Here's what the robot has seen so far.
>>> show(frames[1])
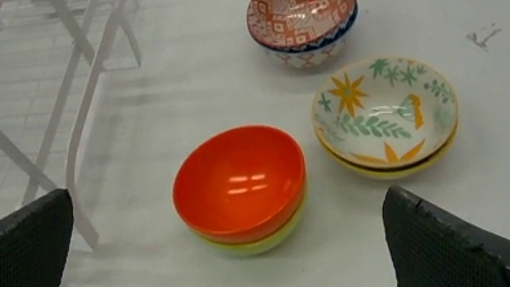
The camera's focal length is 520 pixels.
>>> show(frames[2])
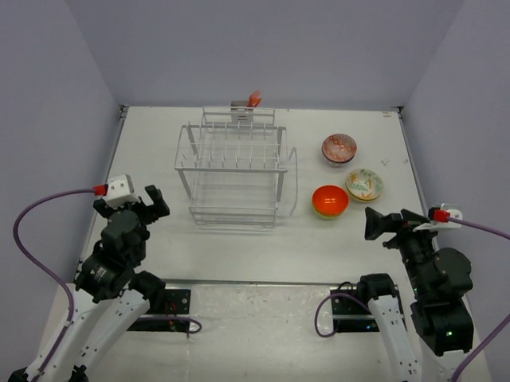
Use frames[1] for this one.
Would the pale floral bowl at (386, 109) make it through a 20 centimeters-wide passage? yes
